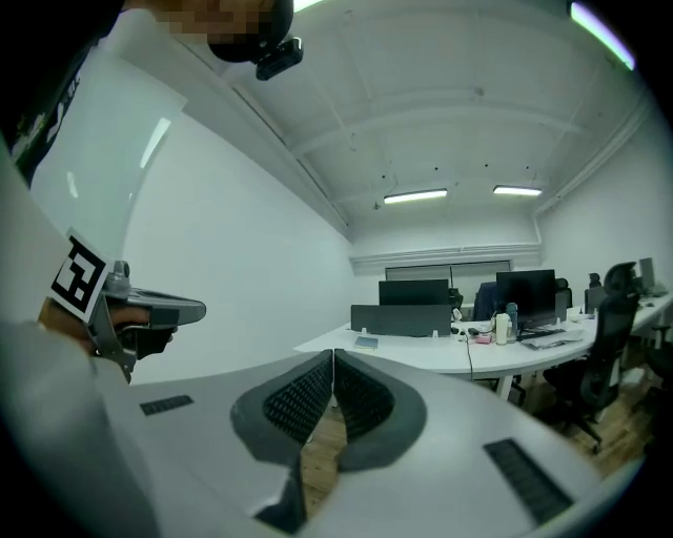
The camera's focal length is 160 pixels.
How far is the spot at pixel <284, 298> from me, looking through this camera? 1.74 meters
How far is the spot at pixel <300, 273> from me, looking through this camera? 2.08 meters
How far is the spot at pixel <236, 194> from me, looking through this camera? 1.21 meters
